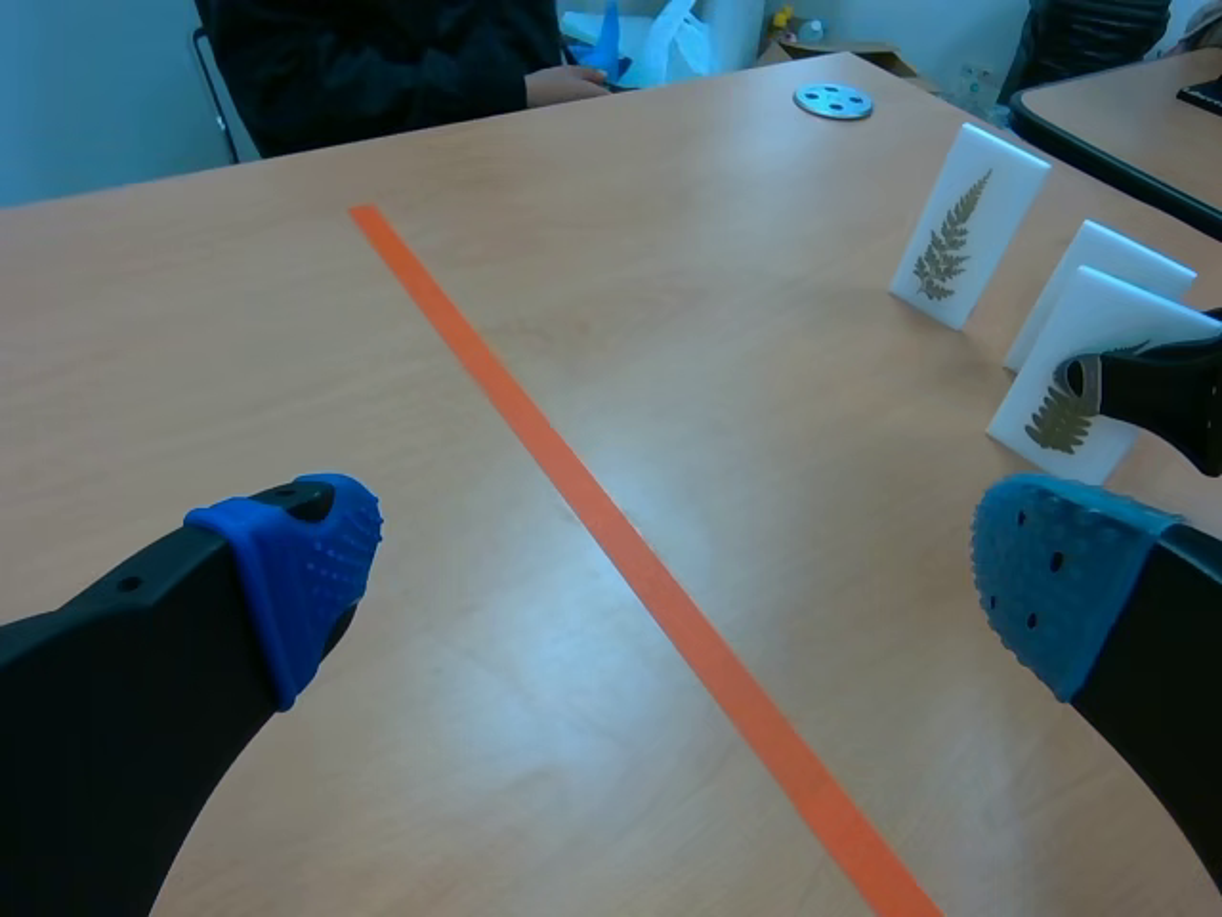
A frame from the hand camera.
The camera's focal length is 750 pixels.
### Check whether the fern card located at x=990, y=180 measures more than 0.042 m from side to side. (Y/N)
Y

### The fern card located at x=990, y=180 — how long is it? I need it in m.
0.111 m

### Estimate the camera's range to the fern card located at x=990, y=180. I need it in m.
0.431 m

